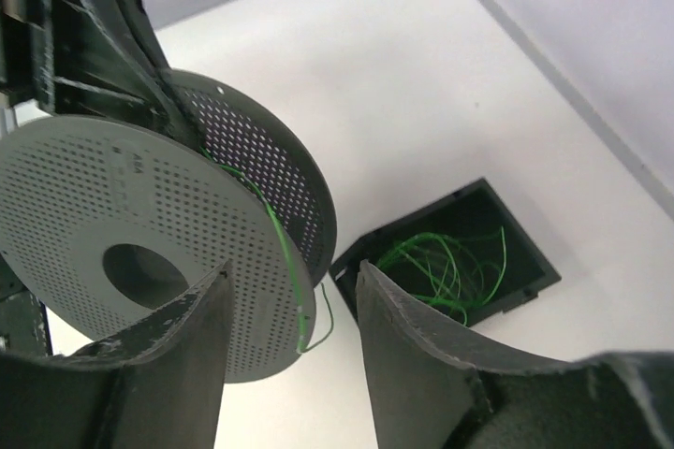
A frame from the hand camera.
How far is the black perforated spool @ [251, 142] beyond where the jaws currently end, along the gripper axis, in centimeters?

9.9 cm

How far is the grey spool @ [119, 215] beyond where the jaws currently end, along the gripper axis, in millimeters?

45 mm

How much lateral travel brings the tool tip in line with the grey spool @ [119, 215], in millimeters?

left by 85 mm

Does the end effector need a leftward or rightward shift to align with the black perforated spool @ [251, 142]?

left

